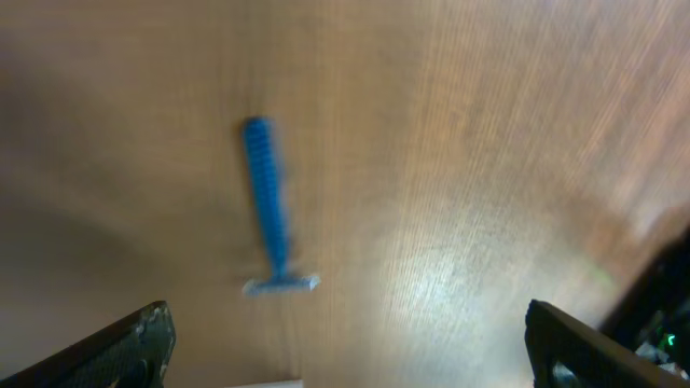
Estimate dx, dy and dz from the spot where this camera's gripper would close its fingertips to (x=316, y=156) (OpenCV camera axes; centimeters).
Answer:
(-1.3, -5.4, 9.1)

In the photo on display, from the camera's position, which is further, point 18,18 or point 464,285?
point 464,285

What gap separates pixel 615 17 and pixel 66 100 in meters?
0.256

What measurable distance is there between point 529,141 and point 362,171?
0.328ft

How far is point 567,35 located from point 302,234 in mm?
176

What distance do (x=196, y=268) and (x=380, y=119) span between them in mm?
146

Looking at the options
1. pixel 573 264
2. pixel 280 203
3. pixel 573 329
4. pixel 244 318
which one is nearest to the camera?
pixel 573 329

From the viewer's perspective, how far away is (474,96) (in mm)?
180

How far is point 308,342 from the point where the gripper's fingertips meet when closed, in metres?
0.212

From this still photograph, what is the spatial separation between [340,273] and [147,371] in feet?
0.545

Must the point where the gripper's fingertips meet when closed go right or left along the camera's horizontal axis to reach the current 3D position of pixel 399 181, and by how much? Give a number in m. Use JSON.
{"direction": "right", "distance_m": 0.034}

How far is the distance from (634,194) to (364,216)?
0.196 meters

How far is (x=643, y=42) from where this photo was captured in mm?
178

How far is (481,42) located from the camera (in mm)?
164

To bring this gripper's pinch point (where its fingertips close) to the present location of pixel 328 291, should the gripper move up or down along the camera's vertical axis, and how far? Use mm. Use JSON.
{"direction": "down", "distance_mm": 36}

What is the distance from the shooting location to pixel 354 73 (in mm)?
163

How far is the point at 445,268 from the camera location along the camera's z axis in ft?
0.849

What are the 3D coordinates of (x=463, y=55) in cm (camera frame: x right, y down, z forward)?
(5.8, -6.6, 16.6)

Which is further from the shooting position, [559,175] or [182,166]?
[559,175]

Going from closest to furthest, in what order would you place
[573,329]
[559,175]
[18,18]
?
[573,329] < [18,18] < [559,175]

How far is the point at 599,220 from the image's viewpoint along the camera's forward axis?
256 millimetres

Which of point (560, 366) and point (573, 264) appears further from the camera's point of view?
point (573, 264)

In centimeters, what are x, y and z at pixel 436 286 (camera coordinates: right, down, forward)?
(7.3, 7.2, 26.9)

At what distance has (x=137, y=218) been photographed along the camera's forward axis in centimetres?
19.1

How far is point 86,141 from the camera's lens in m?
0.162

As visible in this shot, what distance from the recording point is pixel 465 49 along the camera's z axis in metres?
0.165

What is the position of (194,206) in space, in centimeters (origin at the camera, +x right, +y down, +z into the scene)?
(-8.1, 0.8, 19.2)
